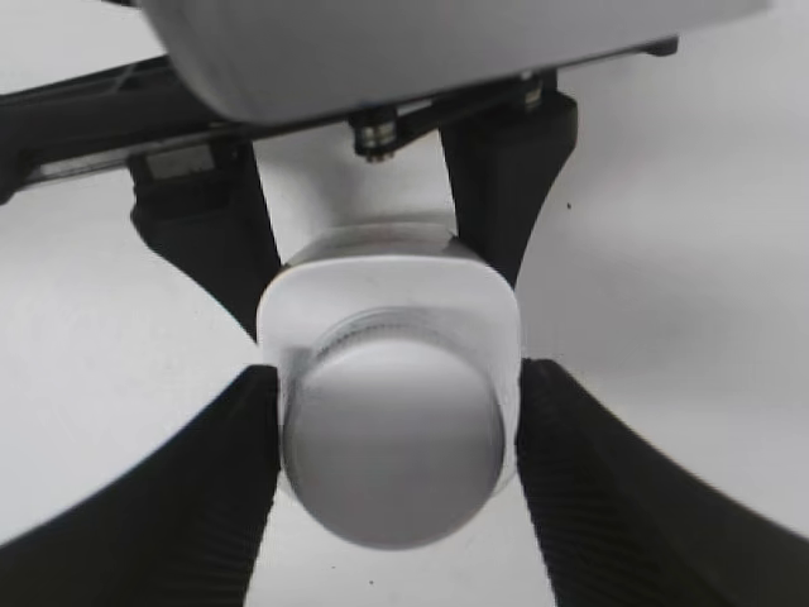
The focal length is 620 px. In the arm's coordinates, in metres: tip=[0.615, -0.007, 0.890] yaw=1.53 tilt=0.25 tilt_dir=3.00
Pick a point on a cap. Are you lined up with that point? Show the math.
Cap: at (392, 443)
Spot straight below the gripper: (401, 410)
Offset right in the image ≈ -0.002 m
Offset up in the image ≈ 0.001 m
Image right, in the arm's axes = (cos(yaw), sin(yaw)) = (cos(1.53), sin(1.53)) = (0.041, 0.999)
Image up, in the arm's axes = (-sin(yaw), cos(yaw)) = (-0.999, 0.041)
Move = offset right × image right + offset up × image up = -0.002 × (0.041, 0.999) + 0.001 × (-0.999, 0.041) = (-0.001, -0.002) m
Goal = tip + move = (0.615, -0.007) + (-0.001, -0.002) = (0.614, -0.009) m
Distance to move = √((-0.001)² + (-0.002)²) = 0.002 m
Lined up (within 0.02 m)? 0.002 < 0.02, so yes
